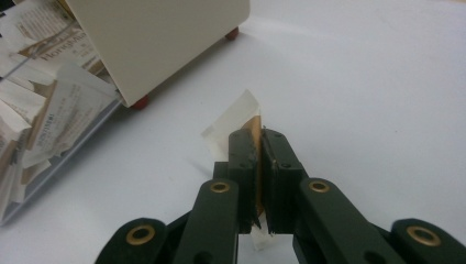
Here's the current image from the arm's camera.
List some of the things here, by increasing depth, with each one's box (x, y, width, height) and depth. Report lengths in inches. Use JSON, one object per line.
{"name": "white paper packet", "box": [21, 81, 59, 87], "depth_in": 5.4}
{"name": "white paper packet", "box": [0, 80, 46, 44], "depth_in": 5.5}
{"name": "white paper packet", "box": [9, 161, 42, 41], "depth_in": 5.5}
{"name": "clear plastic tray", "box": [0, 100, 122, 126], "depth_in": 5.8}
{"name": "white paper packet", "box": [0, 37, 54, 53], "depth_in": 5.9}
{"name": "white paper packet", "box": [55, 64, 63, 91], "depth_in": 6.0}
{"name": "white paper packet", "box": [10, 23, 93, 54], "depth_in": 6.2}
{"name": "beige box", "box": [66, 0, 183, 106], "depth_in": 6.3}
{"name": "white paper packet", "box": [0, 0, 73, 52], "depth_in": 7.1}

